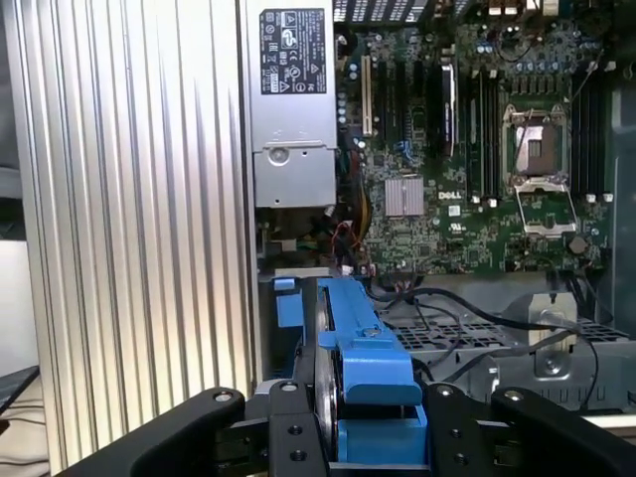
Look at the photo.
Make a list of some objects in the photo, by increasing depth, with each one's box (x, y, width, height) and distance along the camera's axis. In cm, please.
black cable: [443, 331, 130, 53]; 38.5 cm
green motherboard: [339, 21, 275, 252]; 45.4 cm
silver ribbed metal panel: [4, 0, 250, 473]; 46.4 cm
black cable: [363, 273, 60, 30]; 47.3 cm
black cable: [385, 287, 194, 46]; 47.4 cm
black cable: [565, 276, 29, 44]; 48.5 cm

